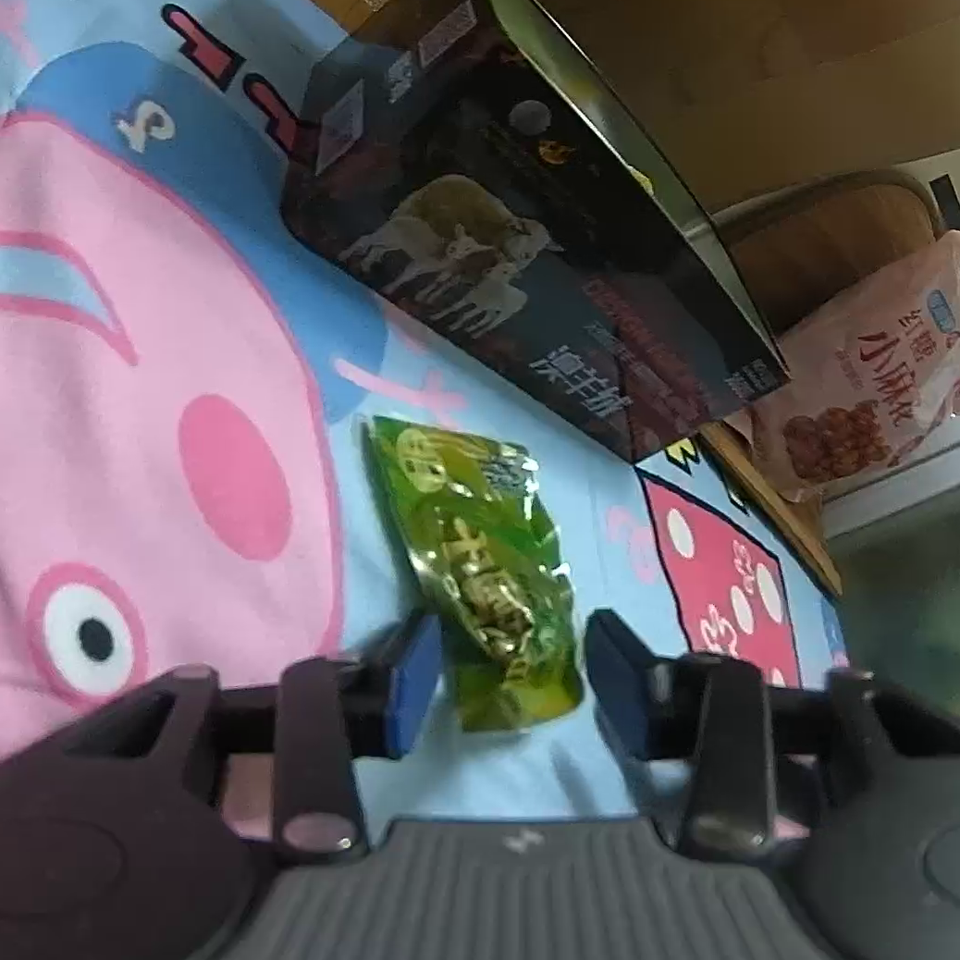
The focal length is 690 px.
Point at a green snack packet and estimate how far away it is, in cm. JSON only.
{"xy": [484, 562], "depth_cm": 16.3}
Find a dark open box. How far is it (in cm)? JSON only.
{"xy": [535, 276], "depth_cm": 20.5}
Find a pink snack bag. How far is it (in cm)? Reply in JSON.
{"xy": [886, 377], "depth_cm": 43.2}
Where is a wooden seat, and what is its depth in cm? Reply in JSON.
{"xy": [830, 239], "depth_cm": 43.3}
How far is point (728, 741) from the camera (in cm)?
7.5
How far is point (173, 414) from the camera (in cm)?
12.5
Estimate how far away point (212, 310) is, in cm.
14.3
